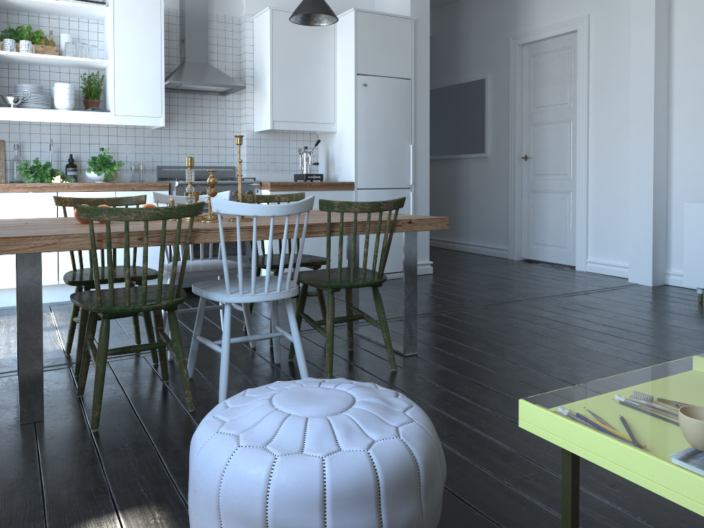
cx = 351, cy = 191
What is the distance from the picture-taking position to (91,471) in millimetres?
1899

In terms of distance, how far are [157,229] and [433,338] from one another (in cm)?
178

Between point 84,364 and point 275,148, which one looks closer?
point 84,364

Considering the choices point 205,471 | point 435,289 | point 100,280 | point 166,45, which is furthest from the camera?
point 166,45

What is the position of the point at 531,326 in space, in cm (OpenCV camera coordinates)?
(110, 83, 371)

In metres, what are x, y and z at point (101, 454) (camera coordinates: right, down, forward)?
(-0.83, 0.87, 2.01)

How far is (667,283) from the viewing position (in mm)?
5130

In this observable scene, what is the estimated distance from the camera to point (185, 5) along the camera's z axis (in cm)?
513

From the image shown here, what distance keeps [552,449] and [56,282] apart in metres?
3.69

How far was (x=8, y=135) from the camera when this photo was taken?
468 centimetres

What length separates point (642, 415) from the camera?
731 cm

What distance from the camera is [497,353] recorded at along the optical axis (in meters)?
3.15

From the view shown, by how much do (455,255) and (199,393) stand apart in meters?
4.87

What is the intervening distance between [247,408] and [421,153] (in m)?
4.41

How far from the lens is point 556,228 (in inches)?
246

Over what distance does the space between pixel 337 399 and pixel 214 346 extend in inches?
48.9

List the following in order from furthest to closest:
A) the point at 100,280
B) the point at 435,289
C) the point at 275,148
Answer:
the point at 275,148 > the point at 435,289 > the point at 100,280

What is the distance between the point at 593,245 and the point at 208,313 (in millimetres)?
3709

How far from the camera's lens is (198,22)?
5185mm

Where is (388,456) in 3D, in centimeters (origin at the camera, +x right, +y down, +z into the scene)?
(8, 55, 127)

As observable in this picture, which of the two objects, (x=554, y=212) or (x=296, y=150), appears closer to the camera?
(x=296, y=150)

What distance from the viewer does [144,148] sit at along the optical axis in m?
5.18
